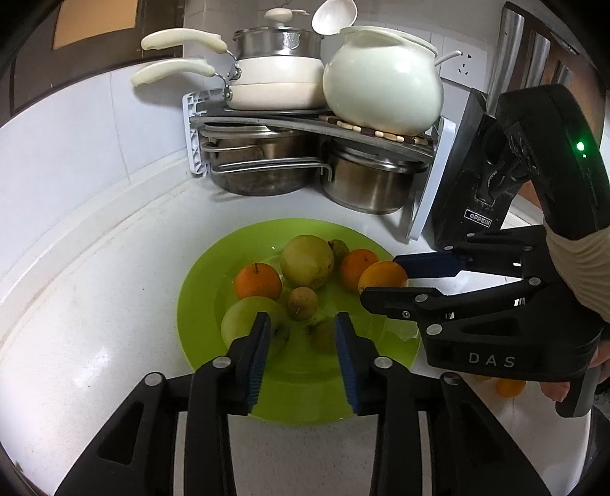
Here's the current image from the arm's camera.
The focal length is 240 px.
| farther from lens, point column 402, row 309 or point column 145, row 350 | point column 145, row 350 |
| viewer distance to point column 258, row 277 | 188 mm |
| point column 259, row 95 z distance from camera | 265 mm |
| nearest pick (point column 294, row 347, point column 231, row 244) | point column 294, row 347 |
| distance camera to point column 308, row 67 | 252 mm |
